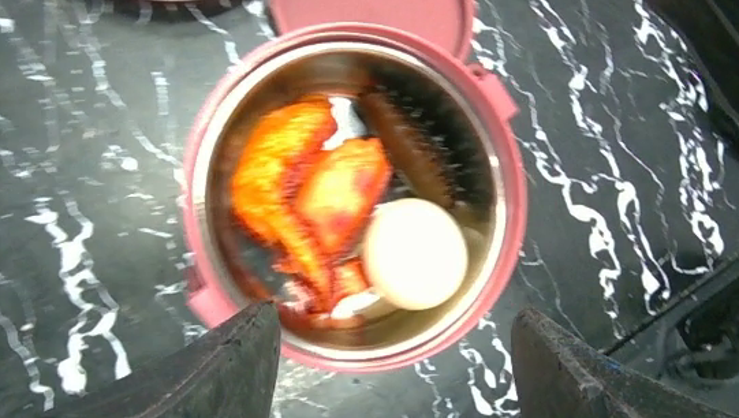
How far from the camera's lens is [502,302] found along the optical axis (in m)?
0.438

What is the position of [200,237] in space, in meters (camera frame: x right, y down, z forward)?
(-0.064, 0.011, 0.229)

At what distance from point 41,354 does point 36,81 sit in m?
0.161

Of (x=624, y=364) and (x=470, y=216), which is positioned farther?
(x=624, y=364)

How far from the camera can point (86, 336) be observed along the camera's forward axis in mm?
359

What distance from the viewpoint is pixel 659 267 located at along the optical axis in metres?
0.481

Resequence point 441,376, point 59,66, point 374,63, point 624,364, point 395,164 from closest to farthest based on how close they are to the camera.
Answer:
point 374,63
point 395,164
point 59,66
point 441,376
point 624,364

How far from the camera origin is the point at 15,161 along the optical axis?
1.169ft

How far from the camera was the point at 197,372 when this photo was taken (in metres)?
0.096

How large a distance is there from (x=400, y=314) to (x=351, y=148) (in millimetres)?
83

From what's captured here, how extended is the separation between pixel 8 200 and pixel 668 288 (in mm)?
486

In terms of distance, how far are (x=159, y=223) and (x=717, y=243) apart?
45.6 cm

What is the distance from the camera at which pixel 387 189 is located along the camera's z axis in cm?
29.8

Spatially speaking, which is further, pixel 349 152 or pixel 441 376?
pixel 441 376

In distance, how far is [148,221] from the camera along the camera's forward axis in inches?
14.70

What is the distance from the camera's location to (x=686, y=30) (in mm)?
238

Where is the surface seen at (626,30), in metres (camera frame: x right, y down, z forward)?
(0.214, -0.148, 0.487)

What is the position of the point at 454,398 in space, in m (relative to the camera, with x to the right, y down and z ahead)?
(0.062, 0.138, 0.421)

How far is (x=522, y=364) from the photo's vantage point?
0.129 m

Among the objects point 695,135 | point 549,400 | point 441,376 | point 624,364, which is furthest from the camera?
point 695,135

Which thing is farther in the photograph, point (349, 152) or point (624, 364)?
point (624, 364)

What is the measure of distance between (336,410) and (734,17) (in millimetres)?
319

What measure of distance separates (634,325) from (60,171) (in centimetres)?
43.3
